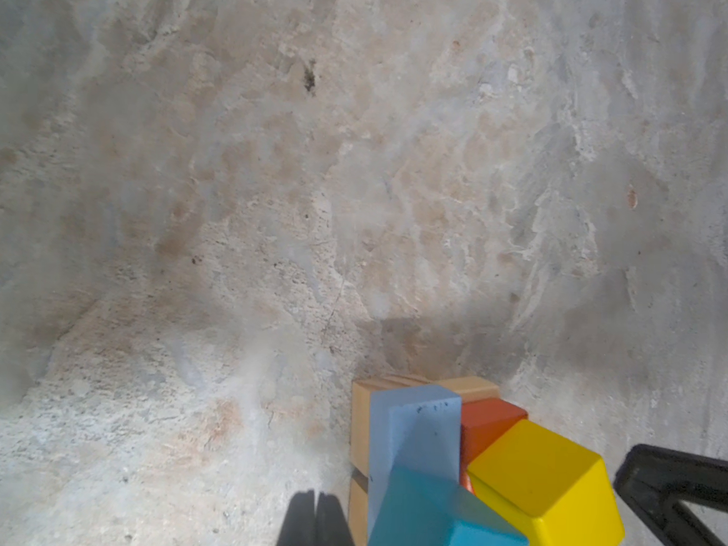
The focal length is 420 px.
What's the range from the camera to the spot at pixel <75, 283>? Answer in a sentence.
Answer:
I'd say 11.6 cm.
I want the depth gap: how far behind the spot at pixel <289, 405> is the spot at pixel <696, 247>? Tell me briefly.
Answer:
Close to 11.1 cm.
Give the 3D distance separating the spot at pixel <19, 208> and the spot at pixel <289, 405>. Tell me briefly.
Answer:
About 10.4 cm.
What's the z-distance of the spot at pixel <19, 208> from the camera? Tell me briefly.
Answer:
Around 10.8 cm.
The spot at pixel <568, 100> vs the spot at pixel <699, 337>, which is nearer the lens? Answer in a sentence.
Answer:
The spot at pixel <568, 100> is in front.
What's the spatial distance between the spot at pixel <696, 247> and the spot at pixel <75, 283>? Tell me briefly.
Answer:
Best guess: 30.8 cm.
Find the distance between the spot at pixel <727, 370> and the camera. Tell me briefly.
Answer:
Maybe 28.7 cm.
